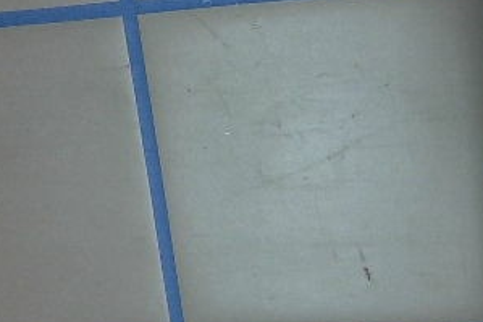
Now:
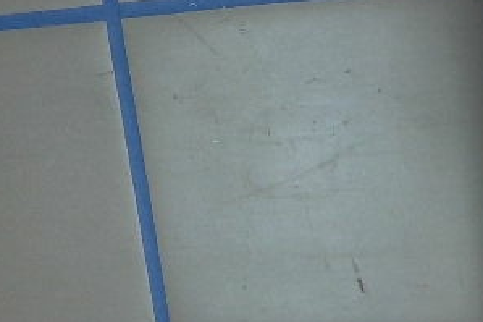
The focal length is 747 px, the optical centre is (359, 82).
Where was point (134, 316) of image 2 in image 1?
[147, 303]
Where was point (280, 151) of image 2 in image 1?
[290, 143]
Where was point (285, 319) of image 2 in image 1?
[293, 307]
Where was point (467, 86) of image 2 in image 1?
[472, 81]
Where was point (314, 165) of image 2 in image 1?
[323, 157]
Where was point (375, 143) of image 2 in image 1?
[382, 135]
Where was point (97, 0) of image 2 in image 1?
out of view
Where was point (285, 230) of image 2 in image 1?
[294, 220]
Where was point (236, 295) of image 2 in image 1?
[247, 283]
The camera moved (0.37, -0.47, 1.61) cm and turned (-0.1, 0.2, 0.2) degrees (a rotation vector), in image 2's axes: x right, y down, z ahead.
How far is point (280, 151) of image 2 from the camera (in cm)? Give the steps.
Match in image 1: (290, 143)
Lens distortion: small
With the camera's turn undone = (290, 143) rotated by (0.1, -0.2, -0.2) degrees = (288, 142)
Shift in y = 142 − 151 = -9 px, too small to triangulate
Depth ≈ 48.0 cm
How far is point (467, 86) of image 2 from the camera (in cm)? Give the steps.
Match in image 1: (472, 81)
Lens distortion: small
With the camera's turn undone = (472, 81) rotated by (0.1, -0.2, -0.2) degrees = (469, 79)
Shift in y = 79 − 86 = -7 px, too small to triangulate
Depth ≈ 45.9 cm
